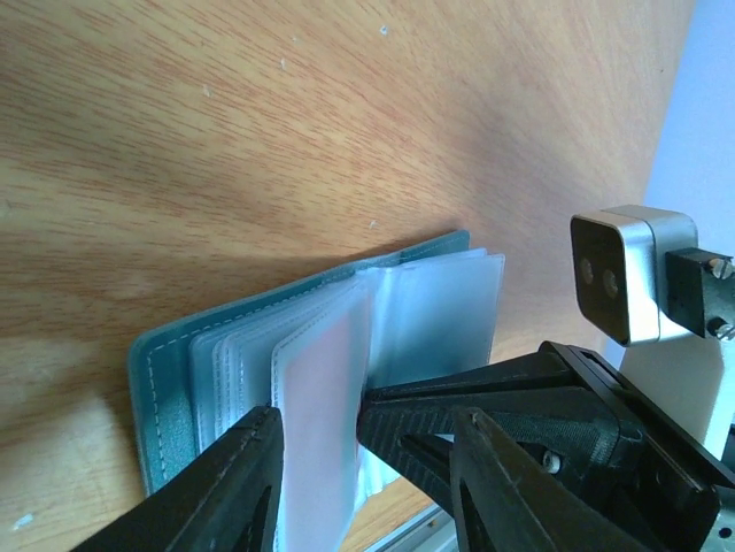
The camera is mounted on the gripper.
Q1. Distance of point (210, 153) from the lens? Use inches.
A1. 4.0 inches

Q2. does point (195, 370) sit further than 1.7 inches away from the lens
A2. yes

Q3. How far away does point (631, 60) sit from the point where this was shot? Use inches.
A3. 16.0 inches

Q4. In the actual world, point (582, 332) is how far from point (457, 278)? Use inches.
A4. 15.3 inches

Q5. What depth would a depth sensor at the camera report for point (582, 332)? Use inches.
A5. 19.6 inches

